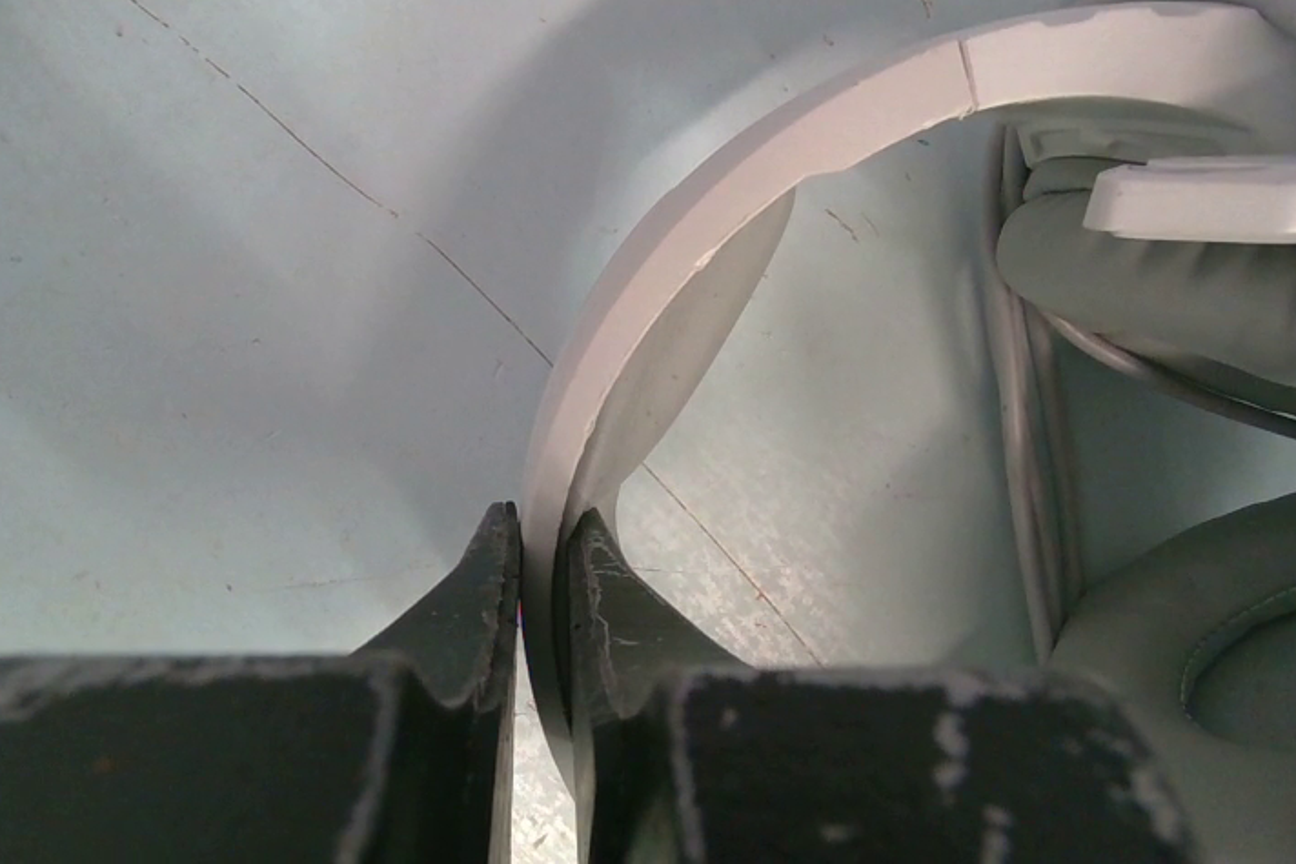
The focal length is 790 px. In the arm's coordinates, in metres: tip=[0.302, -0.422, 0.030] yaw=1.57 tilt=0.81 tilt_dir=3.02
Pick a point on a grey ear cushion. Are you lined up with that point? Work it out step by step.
Grey ear cushion: at (1211, 308)
Going straight down, the gripper lands at: (537, 505)
Gap right in the picture ~ 0.094 m
Gap up in the picture ~ 0.038 m
Picture right, in the arm's axes = (cos(yaw), sin(yaw)) = (cos(1.57), sin(1.57)) = (0.001, 1.000)
Picture up, in the arm's axes = (-sin(yaw), cos(yaw)) = (-1.000, 0.001)
Move = gap right * picture right + gap up * picture up = 0.094 * (0.001, 1.000) + 0.038 * (-1.000, 0.001) = (-0.038, 0.094) m
Goal = tip + move = (0.302, -0.422) + (-0.038, 0.094) = (0.264, -0.328) m
Length of the move = sqrt((-0.038)**2 + 0.094**2) = 0.101 m
Lined up (within 0.02 m)? 0.101 >= 0.02, so no
